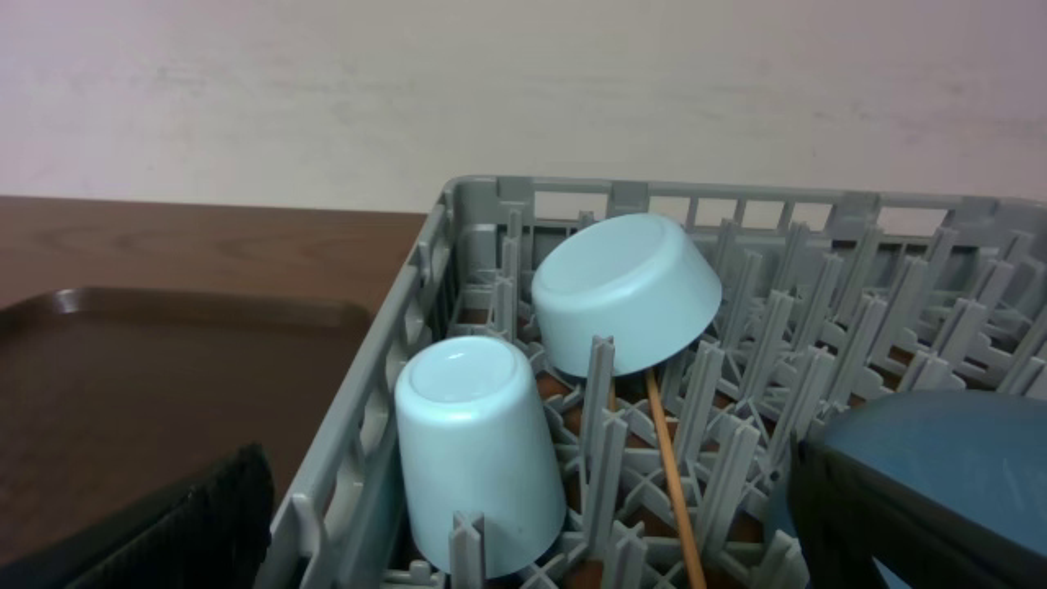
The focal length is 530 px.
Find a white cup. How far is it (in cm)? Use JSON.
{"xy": [478, 455], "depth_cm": 19.9}
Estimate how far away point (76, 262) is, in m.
0.505
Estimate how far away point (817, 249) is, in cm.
41.4
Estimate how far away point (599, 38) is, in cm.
52.1
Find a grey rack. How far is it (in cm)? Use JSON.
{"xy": [880, 308], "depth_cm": 30.6}
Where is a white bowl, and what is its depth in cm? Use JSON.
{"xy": [627, 280], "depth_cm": 28.1}
